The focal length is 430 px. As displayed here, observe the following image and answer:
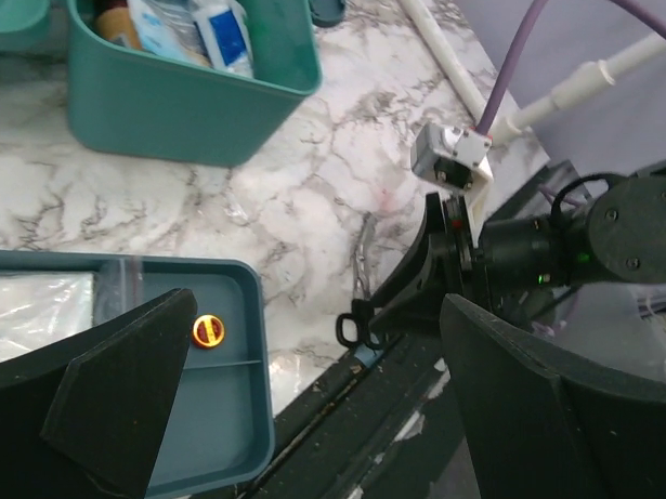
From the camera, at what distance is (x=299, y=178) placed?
42.5cm

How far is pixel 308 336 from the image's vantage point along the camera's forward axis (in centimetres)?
37.7

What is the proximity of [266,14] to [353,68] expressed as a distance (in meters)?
0.174

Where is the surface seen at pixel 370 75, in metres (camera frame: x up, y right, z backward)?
(0.222, 0.048, -0.540)

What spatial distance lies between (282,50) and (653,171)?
0.952ft

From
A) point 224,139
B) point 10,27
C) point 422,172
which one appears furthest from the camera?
point 224,139

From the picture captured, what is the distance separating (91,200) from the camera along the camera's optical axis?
31.1 centimetres

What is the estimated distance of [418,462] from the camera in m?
0.398

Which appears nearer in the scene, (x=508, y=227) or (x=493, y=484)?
(x=493, y=484)

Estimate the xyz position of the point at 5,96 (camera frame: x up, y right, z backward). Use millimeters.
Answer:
(109, -234, -300)

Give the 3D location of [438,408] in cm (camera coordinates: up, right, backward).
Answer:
(-16.3, 10.7, -43.2)

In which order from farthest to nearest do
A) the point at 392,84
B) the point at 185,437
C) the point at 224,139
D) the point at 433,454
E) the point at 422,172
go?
1. the point at 392,84
2. the point at 433,454
3. the point at 224,139
4. the point at 185,437
5. the point at 422,172

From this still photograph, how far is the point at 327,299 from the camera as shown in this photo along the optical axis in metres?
0.401

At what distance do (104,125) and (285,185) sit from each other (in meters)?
0.168

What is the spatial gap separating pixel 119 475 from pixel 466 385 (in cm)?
9.1

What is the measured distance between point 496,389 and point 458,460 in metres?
0.387

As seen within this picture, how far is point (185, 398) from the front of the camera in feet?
1.000

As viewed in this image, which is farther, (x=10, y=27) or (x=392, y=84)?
(x=392, y=84)

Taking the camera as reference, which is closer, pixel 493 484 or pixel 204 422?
pixel 493 484

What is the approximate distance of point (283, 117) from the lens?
0.316 m

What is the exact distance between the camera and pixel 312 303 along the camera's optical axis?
1.280 ft

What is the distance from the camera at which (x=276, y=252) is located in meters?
0.385

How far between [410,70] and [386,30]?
0.214ft
